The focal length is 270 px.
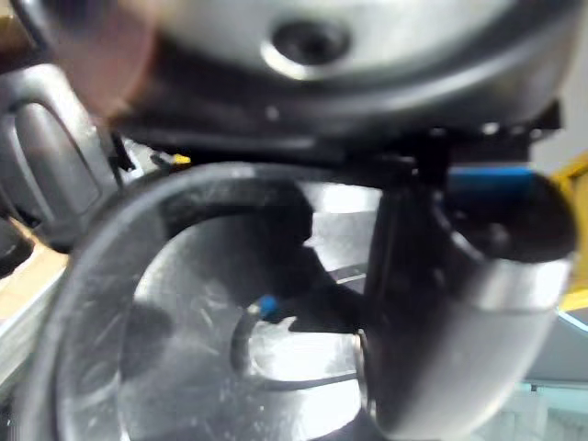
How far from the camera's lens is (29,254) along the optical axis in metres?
0.38

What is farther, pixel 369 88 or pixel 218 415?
pixel 218 415

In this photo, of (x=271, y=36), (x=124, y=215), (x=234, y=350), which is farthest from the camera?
(x=234, y=350)

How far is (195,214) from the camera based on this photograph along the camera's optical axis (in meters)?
0.07

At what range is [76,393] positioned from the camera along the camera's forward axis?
61 mm

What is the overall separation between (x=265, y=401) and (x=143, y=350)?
0.04m

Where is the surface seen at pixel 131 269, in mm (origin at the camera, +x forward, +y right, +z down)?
(67, -42, 7)

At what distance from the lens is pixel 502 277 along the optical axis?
4.0cm

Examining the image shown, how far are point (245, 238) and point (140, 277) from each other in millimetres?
28

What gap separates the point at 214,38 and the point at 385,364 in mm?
69

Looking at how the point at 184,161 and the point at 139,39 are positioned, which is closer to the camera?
the point at 139,39

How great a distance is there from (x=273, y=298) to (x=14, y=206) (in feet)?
1.44

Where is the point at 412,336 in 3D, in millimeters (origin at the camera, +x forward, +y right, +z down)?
(54, 21, 19)

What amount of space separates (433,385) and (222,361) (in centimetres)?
6.1

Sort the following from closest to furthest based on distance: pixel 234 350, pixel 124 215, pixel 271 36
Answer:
pixel 271 36 → pixel 124 215 → pixel 234 350

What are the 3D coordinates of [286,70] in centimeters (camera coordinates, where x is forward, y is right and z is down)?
(4.3, -0.3, -2.6)

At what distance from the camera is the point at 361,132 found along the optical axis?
50 mm

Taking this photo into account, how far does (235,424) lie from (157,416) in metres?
0.02

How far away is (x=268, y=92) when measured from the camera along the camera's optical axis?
4.5cm

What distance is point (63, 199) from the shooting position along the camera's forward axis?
1.232 ft

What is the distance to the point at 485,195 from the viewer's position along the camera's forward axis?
4.7 centimetres

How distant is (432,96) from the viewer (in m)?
0.04

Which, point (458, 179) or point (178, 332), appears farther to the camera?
point (178, 332)
